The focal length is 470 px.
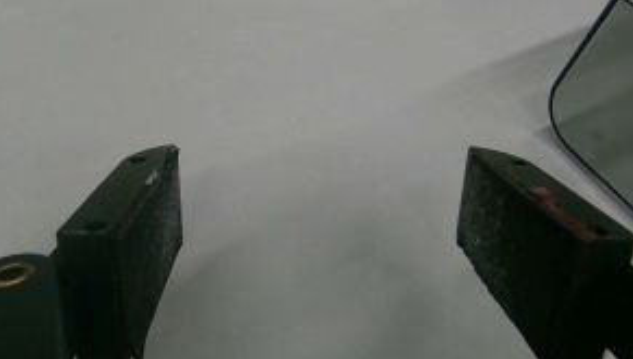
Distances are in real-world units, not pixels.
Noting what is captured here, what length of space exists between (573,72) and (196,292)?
0.377ft

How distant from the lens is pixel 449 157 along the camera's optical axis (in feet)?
0.464

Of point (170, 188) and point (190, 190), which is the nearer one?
point (170, 188)

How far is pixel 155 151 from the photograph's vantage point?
0.093 metres

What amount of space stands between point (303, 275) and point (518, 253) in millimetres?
52

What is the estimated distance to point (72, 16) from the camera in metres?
0.155

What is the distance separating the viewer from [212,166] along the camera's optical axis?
0.130m

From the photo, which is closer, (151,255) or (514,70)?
(151,255)

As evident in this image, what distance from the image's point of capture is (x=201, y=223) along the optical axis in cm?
12.0

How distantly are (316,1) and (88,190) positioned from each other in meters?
0.106

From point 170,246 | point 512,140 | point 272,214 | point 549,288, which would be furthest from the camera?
point 512,140

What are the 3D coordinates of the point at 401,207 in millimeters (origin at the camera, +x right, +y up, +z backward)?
(22, -7, -130)

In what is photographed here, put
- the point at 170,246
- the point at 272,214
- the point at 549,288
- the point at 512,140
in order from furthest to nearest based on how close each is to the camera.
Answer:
1. the point at 512,140
2. the point at 272,214
3. the point at 170,246
4. the point at 549,288

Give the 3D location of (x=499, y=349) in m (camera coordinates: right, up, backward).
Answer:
(0.041, -0.039, -0.113)

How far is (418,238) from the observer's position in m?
0.126

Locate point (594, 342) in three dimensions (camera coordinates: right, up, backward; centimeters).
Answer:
(4.0, -2.3, -7.3)

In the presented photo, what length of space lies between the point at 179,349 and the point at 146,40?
10.2cm

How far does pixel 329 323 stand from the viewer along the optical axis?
0.111m

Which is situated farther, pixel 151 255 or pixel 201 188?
pixel 201 188

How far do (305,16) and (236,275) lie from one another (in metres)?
0.100

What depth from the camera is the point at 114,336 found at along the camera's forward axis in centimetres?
6.6

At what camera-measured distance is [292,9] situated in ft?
0.557

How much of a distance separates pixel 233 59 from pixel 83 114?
0.165 ft
